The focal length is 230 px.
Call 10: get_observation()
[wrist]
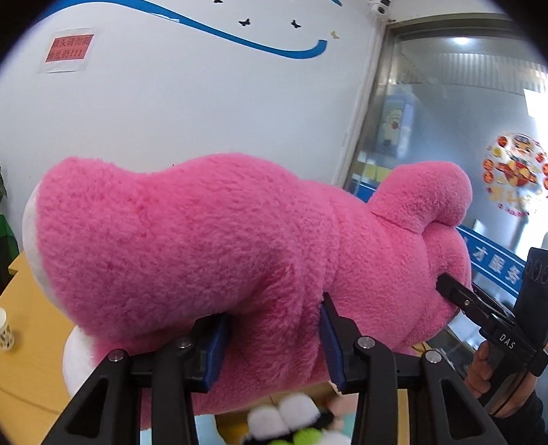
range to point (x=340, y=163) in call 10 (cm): 97
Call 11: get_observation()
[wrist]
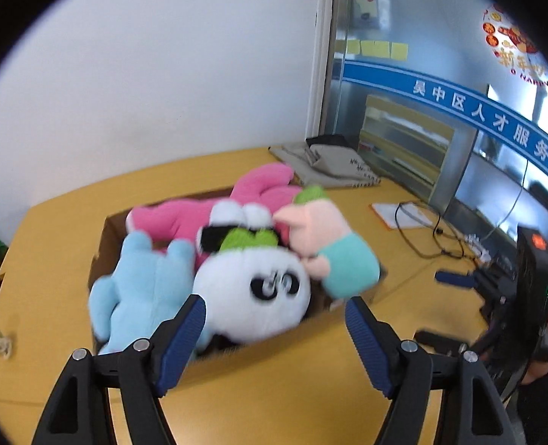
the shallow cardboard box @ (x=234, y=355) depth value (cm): 24
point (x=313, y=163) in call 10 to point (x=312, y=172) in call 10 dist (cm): 4
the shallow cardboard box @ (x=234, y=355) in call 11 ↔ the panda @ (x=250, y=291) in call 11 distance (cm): 8
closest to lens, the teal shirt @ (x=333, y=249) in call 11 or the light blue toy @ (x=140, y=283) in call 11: light blue toy
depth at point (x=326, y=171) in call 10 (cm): 97
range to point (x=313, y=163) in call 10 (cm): 94
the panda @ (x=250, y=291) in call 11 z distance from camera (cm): 25
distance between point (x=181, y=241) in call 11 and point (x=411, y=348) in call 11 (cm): 31
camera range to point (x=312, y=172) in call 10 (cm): 95
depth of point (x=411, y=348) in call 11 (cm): 6
